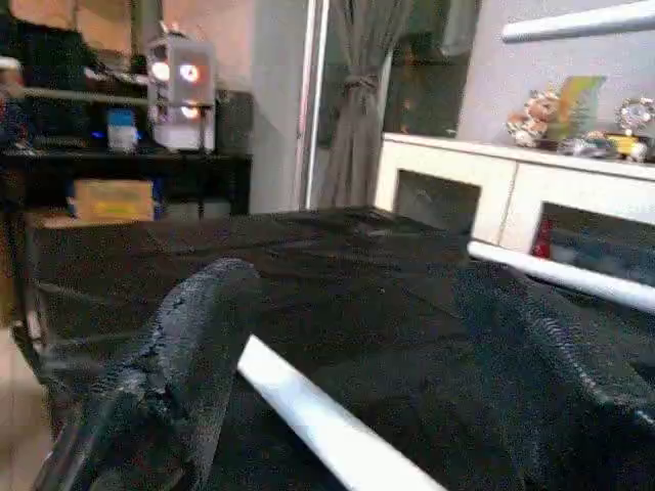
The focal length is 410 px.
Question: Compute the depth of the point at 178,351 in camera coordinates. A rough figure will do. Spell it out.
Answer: seven centimetres

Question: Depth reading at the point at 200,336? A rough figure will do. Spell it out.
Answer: seven centimetres

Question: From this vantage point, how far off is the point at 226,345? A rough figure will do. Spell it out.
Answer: eight centimetres

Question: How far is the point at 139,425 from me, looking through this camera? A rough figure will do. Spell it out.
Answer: six centimetres

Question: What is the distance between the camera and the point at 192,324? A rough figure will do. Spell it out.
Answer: seven centimetres

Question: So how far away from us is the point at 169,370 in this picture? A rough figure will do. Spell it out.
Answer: six centimetres

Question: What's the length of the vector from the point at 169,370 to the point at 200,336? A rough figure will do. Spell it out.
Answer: one centimetre

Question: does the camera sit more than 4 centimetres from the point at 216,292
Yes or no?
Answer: yes

